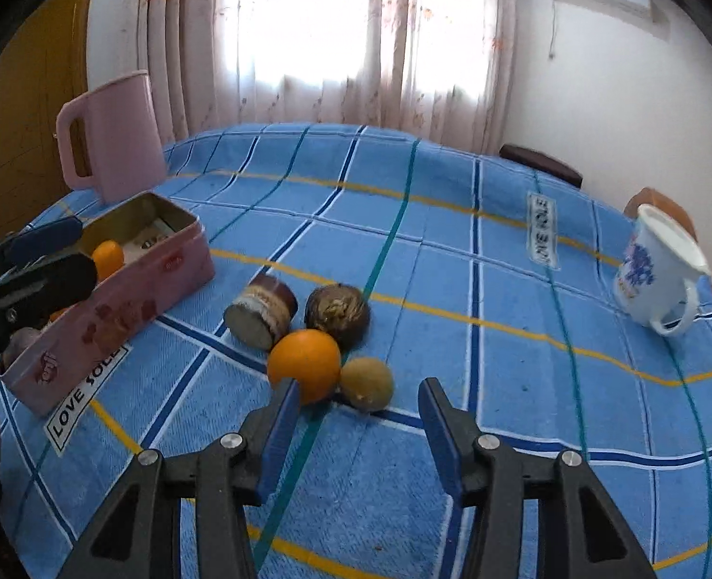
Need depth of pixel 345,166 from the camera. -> approx. 33.5 cm
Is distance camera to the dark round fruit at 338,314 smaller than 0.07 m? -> no
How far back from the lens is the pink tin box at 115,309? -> approx. 14.5 cm
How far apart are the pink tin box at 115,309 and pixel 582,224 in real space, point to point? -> approx. 43.9 cm
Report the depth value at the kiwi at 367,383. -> approx. 12.8 cm
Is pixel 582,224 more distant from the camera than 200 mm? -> yes
